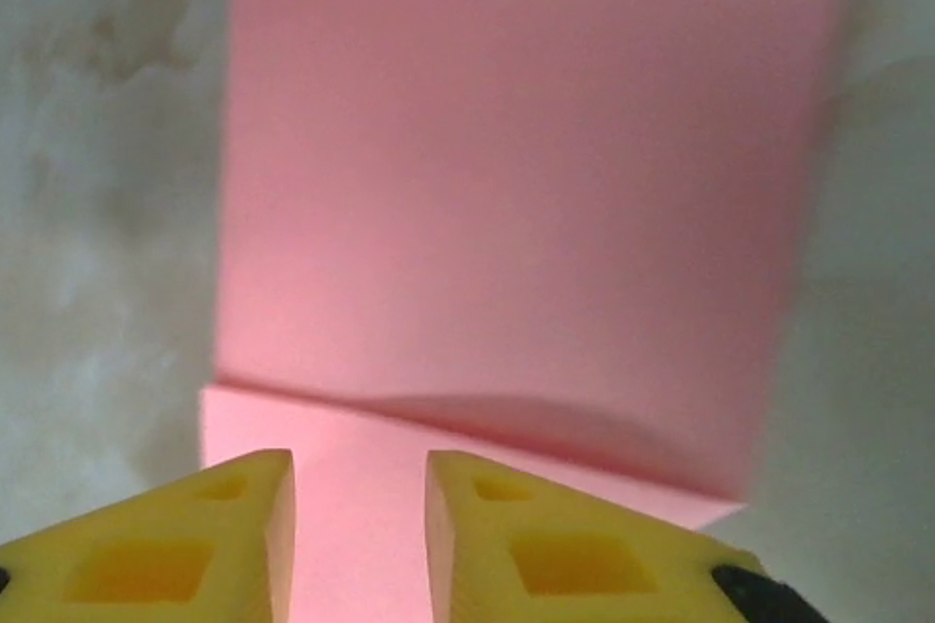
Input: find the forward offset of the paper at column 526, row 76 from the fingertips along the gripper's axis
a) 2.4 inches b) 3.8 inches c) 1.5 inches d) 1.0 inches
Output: a) 2.4 inches
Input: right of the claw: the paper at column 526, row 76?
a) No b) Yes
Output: b) Yes
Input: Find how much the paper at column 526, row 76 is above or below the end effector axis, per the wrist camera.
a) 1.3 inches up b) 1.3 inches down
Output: a) 1.3 inches up
